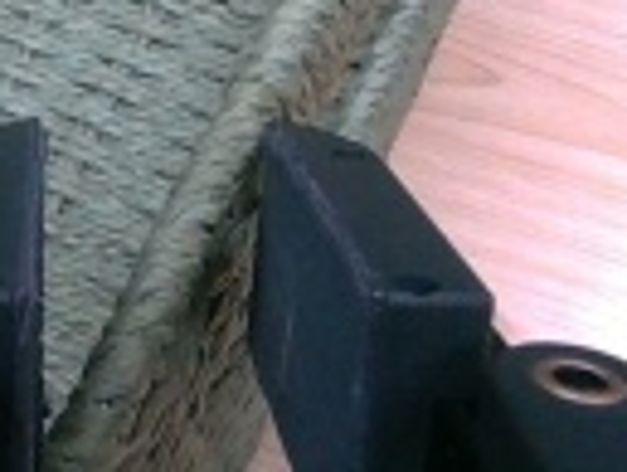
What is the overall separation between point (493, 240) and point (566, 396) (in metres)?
0.16

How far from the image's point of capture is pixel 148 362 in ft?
0.31

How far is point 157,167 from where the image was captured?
236 mm

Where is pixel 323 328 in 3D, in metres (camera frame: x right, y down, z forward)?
(0.000, 0.007, 0.089)

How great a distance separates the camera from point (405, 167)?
24.7 centimetres

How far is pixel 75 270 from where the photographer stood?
220 millimetres

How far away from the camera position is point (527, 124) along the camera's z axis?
0.26 metres

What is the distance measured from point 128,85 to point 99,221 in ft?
0.13

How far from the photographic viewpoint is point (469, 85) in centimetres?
26.1

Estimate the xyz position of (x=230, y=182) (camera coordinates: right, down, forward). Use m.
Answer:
(-0.009, -0.006, 0.111)

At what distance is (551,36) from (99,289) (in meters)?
0.13

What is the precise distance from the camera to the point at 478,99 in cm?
25.9

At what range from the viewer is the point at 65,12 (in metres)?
0.26

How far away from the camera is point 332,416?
3.49 inches

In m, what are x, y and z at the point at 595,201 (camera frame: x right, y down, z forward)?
(0.058, -0.008, 0.246)
